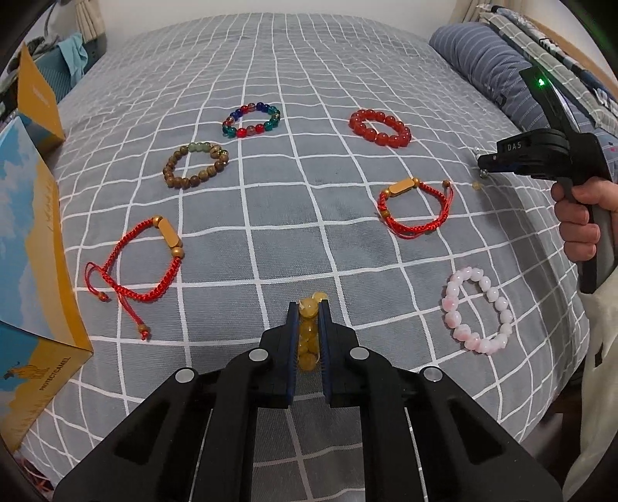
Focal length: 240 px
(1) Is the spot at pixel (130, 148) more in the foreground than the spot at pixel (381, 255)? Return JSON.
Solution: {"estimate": false}
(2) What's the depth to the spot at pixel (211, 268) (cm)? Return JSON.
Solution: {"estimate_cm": 13.9}
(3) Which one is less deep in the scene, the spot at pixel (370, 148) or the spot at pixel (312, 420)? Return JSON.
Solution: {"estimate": "spot at pixel (312, 420)"}
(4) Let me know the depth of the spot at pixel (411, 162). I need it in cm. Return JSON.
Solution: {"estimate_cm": 20.5}
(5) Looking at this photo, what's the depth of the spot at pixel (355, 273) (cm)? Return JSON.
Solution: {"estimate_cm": 15.0}
